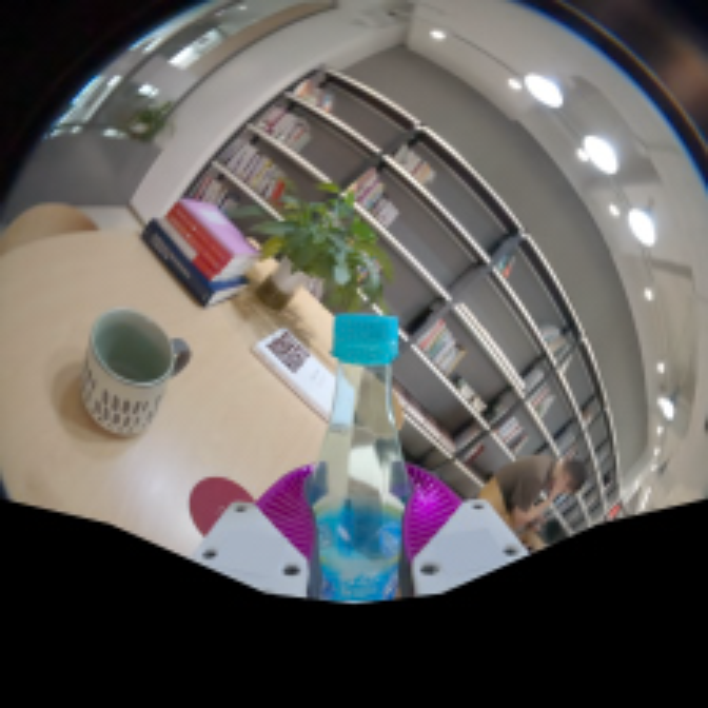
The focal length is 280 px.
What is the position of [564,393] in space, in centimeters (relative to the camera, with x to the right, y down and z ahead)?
(210.1, 40.6, 215.5)

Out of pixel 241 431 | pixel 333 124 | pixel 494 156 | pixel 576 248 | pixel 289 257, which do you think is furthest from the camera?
pixel 576 248

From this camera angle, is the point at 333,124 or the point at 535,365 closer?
the point at 333,124

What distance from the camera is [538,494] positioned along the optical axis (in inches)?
45.11

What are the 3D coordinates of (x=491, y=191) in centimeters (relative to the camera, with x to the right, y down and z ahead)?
(98.9, -117.4, 156.3)

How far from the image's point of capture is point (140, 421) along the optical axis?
195mm

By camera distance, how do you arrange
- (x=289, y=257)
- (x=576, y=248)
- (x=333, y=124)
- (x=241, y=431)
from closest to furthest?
(x=241, y=431), (x=289, y=257), (x=333, y=124), (x=576, y=248)

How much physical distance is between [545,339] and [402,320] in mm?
1273

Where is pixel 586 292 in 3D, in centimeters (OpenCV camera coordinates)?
(230.9, -60.7, 195.2)

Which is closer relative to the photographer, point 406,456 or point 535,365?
point 535,365

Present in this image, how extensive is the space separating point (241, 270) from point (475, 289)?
76.35 inches

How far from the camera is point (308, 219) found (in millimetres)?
624

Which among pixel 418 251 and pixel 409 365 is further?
pixel 409 365

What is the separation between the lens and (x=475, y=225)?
6.232ft

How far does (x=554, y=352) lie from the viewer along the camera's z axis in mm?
1975

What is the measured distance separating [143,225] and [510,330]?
3.364 m

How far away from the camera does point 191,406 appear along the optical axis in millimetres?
304

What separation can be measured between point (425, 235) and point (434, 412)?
5.096 ft

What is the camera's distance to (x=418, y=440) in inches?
100.29

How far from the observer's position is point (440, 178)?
1.799 m

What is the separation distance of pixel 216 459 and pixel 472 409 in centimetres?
209.8

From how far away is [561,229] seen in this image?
1.802 meters

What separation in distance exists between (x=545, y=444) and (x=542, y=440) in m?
0.081
